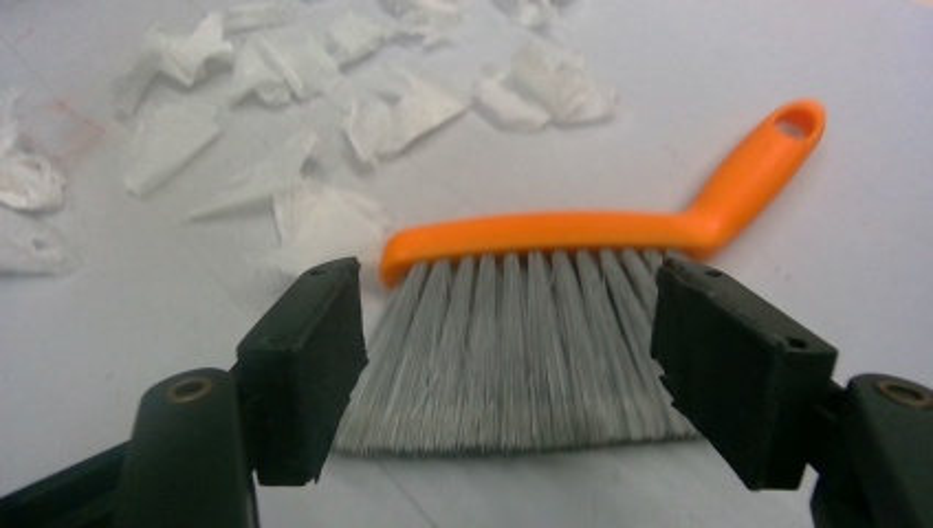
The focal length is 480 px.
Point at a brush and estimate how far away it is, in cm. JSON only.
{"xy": [513, 368], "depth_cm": 14.7}
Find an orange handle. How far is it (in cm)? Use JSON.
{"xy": [749, 179], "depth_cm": 18.6}
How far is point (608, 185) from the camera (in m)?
0.202
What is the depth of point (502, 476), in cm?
13.6
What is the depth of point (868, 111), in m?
0.229
